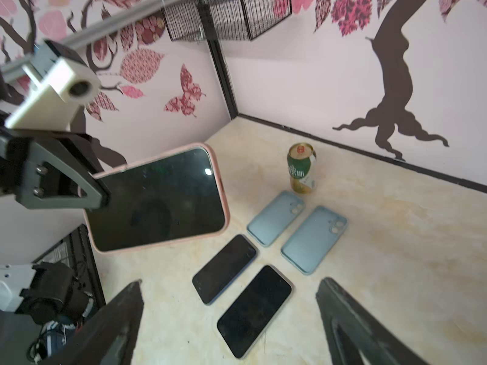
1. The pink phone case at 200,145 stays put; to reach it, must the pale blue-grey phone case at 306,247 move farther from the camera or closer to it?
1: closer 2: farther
1
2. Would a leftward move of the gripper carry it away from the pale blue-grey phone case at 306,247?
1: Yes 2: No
1
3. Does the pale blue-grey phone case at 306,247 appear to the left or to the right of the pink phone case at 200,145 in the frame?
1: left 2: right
2
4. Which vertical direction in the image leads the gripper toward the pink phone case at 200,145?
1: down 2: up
2
